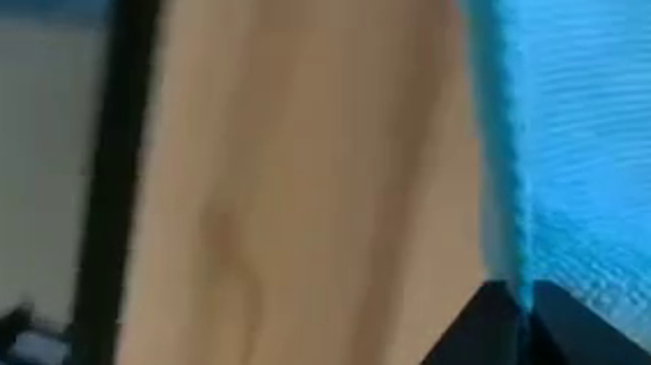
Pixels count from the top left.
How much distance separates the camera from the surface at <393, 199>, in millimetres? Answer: about 216 mm
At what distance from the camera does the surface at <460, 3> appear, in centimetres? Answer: about 20.0 cm
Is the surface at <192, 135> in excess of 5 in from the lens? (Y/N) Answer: Y
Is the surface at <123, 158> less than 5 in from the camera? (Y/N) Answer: N
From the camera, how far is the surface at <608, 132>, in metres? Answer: about 0.168 m
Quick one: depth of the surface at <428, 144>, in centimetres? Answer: about 20.9 cm
